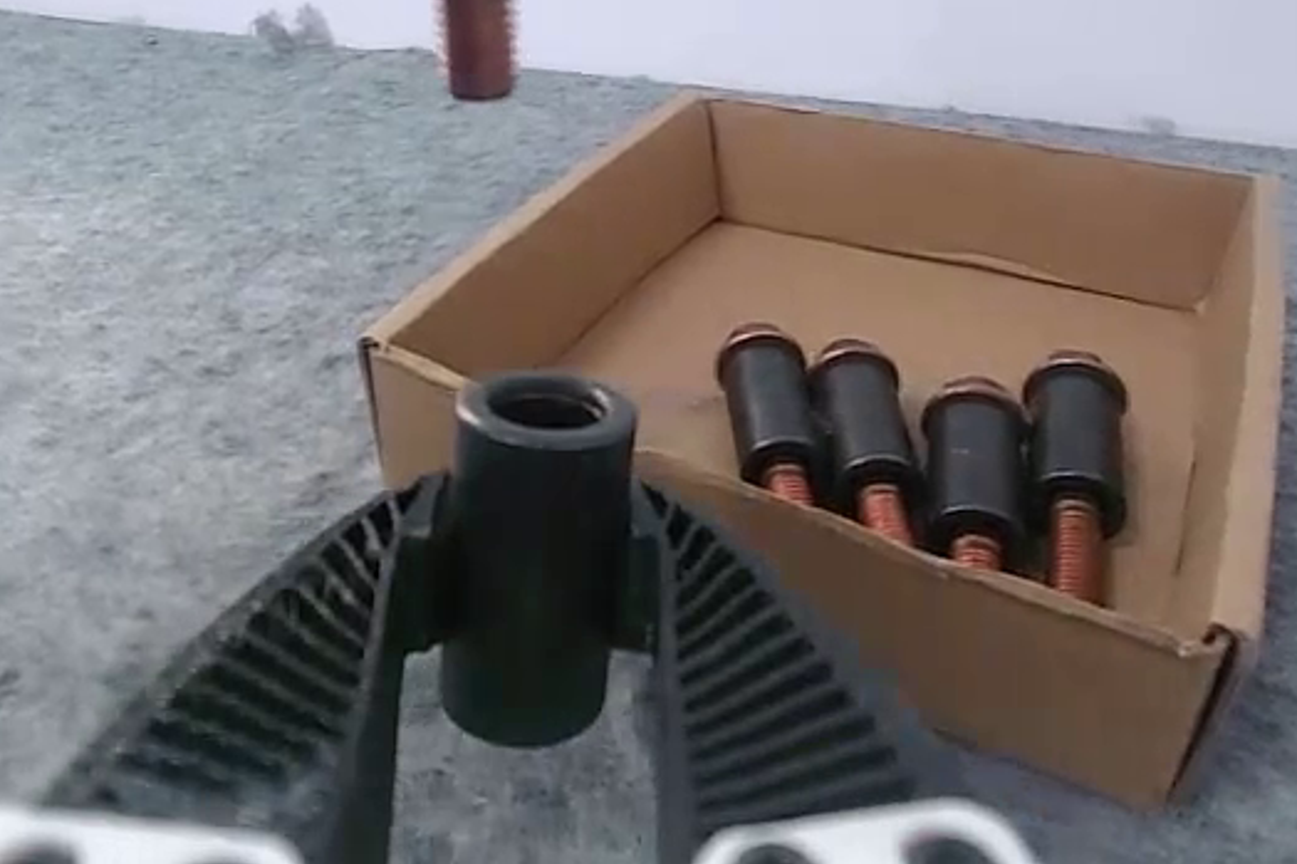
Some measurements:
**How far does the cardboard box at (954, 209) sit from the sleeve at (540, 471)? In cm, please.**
roughly 22.3 cm

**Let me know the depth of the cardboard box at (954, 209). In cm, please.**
roughly 30.4 cm

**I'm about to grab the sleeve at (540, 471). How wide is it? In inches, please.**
roughly 0.8 in

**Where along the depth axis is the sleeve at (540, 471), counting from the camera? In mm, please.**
roughly 109 mm

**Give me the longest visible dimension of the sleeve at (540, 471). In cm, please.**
roughly 4.0 cm

